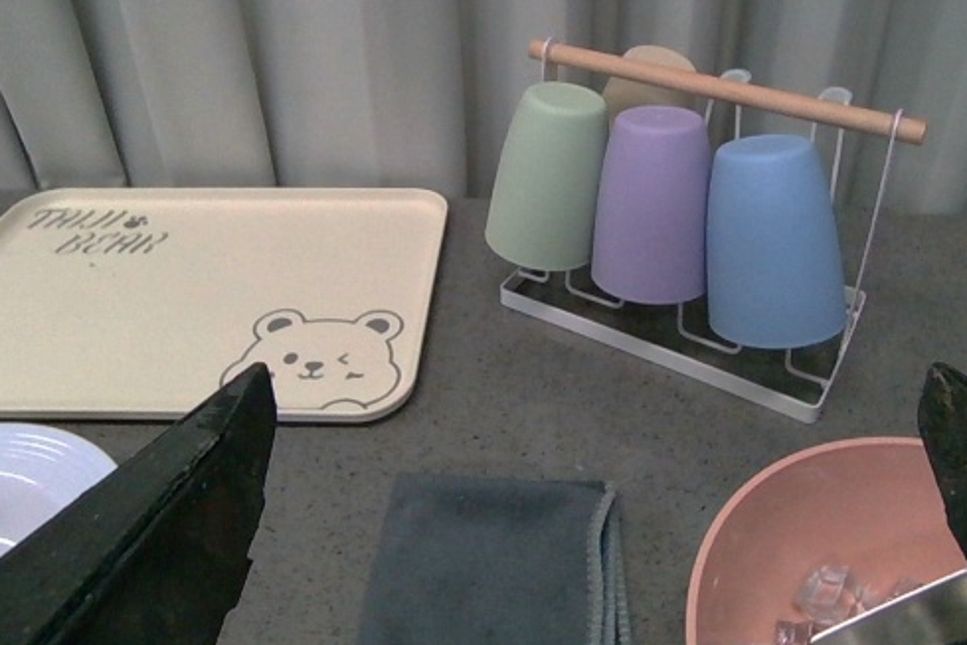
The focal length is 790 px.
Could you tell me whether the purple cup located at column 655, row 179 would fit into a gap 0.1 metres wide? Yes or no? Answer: yes
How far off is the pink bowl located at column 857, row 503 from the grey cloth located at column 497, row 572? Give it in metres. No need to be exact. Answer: About 0.17 metres.
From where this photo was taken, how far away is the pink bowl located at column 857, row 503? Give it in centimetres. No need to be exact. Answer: Approximately 34 centimetres.
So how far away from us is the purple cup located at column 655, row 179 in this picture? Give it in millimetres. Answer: 454 millimetres.
